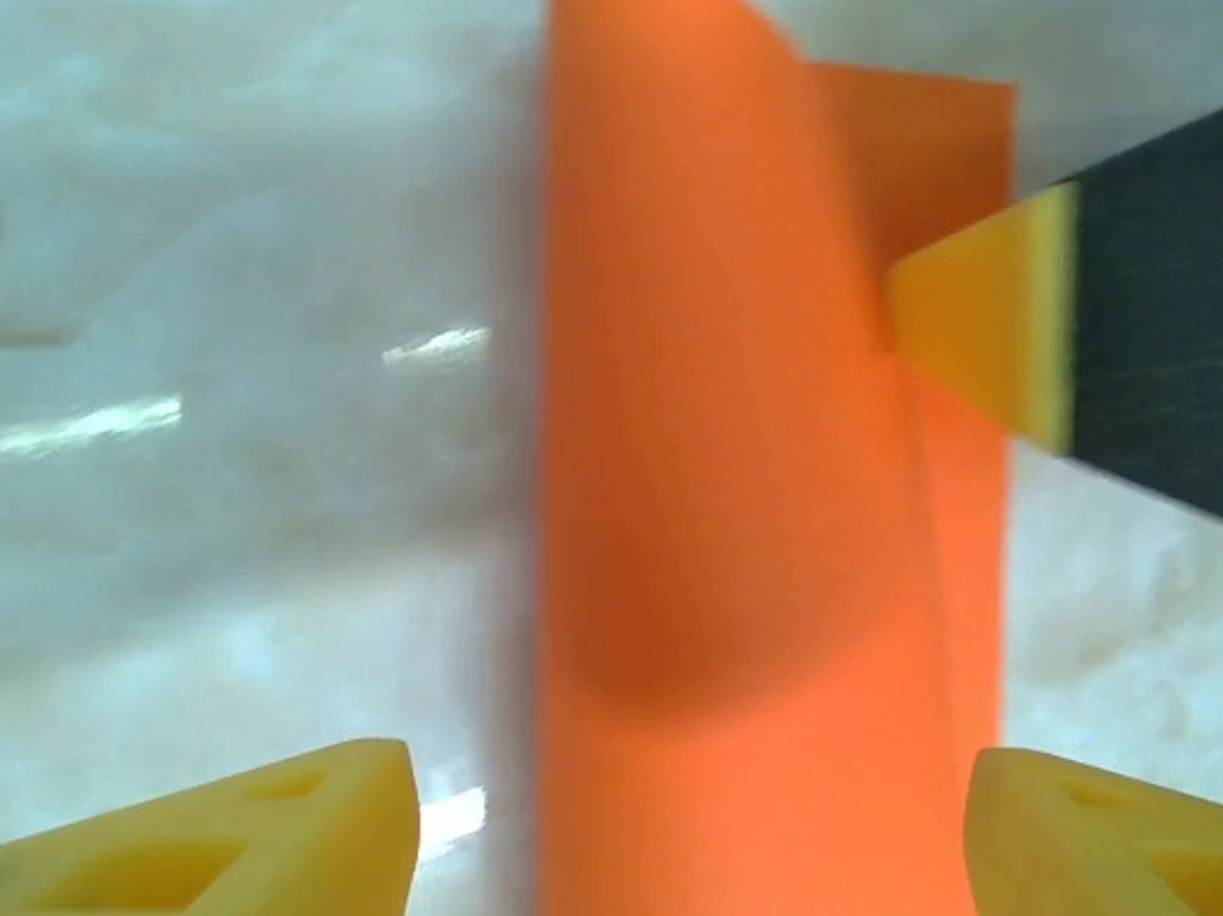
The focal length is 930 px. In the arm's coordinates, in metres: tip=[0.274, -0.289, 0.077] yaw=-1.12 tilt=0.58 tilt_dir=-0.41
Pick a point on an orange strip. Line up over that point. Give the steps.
Orange strip: at (751, 754)
Going straight down, the gripper lands at: (551, 658)
Gap right in the image ≈ 0.024 m
Gap up in the image ≈ -0.013 m
Image right, in the arm's axes = (cos(yaw), sin(yaw)) = (cos(-1.12), sin(-1.12)) = (0.436, -0.900)
Image up, in the arm's axes = (-sin(yaw), cos(yaw)) = (0.900, 0.436)
Move = gap right * image right + gap up * image up = 0.024 * (0.436, -0.900) + (-0.013) * (0.900, 0.436) = (-0.001, -0.027) m
Target = tip + move = (0.274, -0.289) + (-0.001, -0.027) = (0.273, -0.316) m
Length of the move = sqrt((-0.001)^2 + (-0.027)^2) = 0.027 m
Lined up before the move (within 0.02 m)? 0.027 >= 0.02, so no
